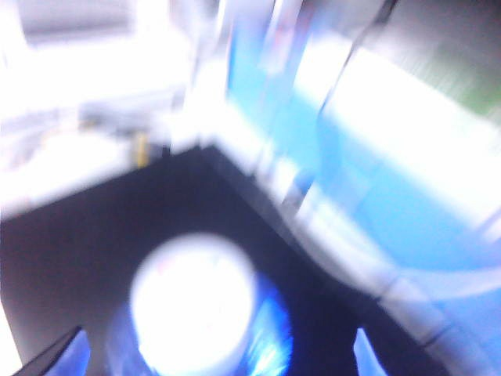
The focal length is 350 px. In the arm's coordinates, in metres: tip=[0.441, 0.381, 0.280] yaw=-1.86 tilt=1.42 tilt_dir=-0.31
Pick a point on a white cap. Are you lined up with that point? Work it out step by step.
White cap: pixel (194, 302)
Going straight down, the gripper lands: below the image
Error right in the image ~ -0.017 m
Error up in the image ~ 0.108 m
Image right, in the arm's axes = (cos(yaw), sin(yaw)) = (cos(-1.86), sin(-1.86)) = (-0.285, -0.958)
Image up, in the arm's axes = (-sin(yaw), cos(yaw)) = (0.958, -0.285)
Move = error right * image right + error up * image up = -0.017 * (-0.285, -0.958) + 0.108 * (0.958, -0.285) = (0.108, -0.014) m
Target = tip + move = (0.441, 0.381) + (0.108, -0.014) = (0.549, 0.367) m
Distance to move = sqrt(0.108**2 + (-0.014)**2) = 0.109 m
Lined up (within 0.02 m)? 0.109 >= 0.02, so no
